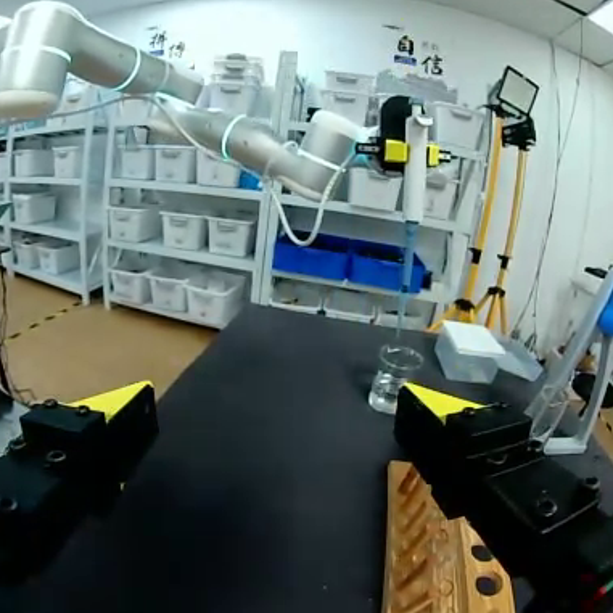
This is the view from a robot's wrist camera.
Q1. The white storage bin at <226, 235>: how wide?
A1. Around 29.0cm across.

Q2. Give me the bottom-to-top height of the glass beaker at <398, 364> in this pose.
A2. It stands 8.2cm high.

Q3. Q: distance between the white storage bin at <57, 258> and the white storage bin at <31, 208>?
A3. Estimated: 54.2cm.

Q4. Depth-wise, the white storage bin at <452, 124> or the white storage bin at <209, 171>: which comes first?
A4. The white storage bin at <452, 124>.

